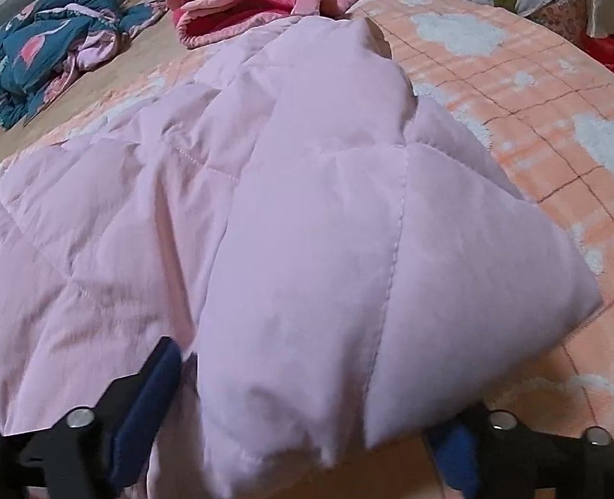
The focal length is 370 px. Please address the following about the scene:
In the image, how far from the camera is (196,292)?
0.119m

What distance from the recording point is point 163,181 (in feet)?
0.461

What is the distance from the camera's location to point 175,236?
127 millimetres

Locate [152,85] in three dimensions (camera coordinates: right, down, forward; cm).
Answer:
(-26.4, -28.5, 54.6)

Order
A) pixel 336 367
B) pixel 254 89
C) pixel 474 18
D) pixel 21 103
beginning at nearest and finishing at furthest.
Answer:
pixel 336 367, pixel 254 89, pixel 474 18, pixel 21 103

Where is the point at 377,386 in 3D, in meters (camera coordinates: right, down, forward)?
(0.015, 0.028, 0.071)

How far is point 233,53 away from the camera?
0.213 m

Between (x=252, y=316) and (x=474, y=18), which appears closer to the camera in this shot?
(x=252, y=316)

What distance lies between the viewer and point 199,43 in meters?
0.617

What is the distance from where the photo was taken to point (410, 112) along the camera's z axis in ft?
0.310

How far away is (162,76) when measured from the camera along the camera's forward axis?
22.04 inches

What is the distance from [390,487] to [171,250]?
0.134m

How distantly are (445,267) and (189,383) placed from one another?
3.05 inches

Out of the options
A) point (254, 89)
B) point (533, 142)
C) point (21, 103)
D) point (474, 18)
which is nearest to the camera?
point (254, 89)

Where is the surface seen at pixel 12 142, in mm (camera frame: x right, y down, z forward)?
(-922, -341, 837)

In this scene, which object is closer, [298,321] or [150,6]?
[298,321]

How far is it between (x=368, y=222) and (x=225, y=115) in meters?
0.109

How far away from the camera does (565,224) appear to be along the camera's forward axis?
17.3cm

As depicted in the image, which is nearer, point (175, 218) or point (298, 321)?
point (298, 321)

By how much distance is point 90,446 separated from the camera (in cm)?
6.1

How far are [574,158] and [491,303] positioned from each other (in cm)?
20.6
